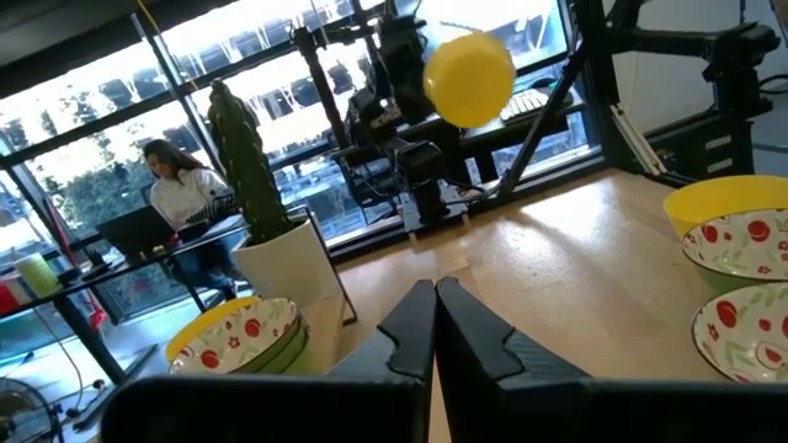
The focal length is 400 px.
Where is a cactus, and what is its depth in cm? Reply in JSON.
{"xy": [234, 133], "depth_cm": 55.6}
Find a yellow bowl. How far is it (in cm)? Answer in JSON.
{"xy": [718, 197], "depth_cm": 46.5}
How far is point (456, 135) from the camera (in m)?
1.184
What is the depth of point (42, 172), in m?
3.245
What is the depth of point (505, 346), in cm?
6.6
